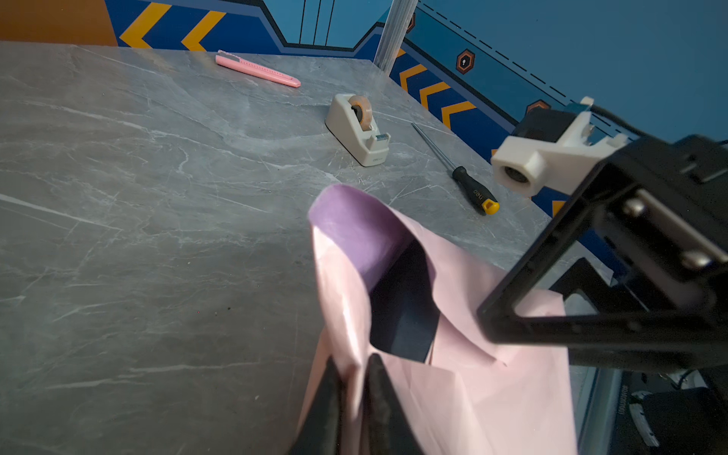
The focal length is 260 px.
**Question:** If this photo were mirrored left-to-right, would the black-and-yellow screwdriver at 484,201 appear on the left or right of the beige tape dispenser at 350,120?
**Answer:** left

**Question:** To pass between the black-and-yellow screwdriver at 484,201 and the beige tape dispenser at 350,120 without going around either, which side of the beige tape dispenser at 350,120 should the fingers skim past, left or right?
**Answer:** right

